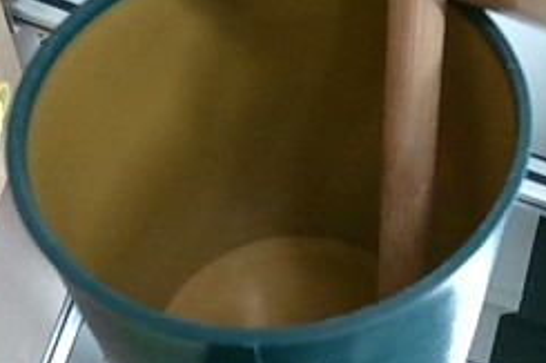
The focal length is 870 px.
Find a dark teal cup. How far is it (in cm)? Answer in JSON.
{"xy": [199, 121], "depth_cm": 17.1}
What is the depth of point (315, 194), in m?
0.20
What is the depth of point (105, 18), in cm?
14.4
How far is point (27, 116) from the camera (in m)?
0.13
